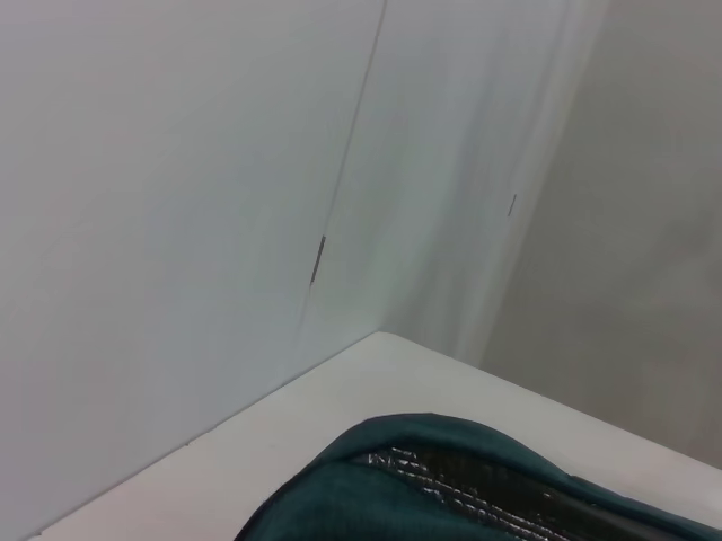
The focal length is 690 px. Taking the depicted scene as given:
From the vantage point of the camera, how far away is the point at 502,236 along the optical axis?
1.32 meters

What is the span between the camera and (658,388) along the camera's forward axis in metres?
1.58

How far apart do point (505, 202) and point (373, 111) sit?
0.69 m

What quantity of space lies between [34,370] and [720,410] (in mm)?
1562

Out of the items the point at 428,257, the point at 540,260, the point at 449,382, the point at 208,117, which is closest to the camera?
the point at 208,117

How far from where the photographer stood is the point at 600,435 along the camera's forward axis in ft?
2.42

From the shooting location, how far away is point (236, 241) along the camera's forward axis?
17.82 inches

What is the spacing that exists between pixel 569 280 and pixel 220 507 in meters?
1.31

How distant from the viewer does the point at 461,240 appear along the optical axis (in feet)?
3.38

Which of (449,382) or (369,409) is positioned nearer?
(369,409)

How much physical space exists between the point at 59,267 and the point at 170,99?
0.324ft

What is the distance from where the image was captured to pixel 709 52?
140.7 cm

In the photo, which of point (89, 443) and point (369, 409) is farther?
point (369, 409)

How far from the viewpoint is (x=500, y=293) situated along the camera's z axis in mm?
1592

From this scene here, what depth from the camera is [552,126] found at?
1350 millimetres

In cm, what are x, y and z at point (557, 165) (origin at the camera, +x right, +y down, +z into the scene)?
(46.4, -24.8, 157.1)

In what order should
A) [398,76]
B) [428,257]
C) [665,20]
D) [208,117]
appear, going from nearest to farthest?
1. [208,117]
2. [398,76]
3. [428,257]
4. [665,20]

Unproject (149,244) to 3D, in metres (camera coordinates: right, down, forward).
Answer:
(-0.111, -0.016, 0.373)

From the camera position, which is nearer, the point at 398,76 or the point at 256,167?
the point at 256,167

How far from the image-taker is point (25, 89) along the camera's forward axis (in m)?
0.27

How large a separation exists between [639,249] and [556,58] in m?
0.58

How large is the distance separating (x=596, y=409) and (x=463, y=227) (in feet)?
2.83

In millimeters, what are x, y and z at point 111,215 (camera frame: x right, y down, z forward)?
(-119, -29, 339)
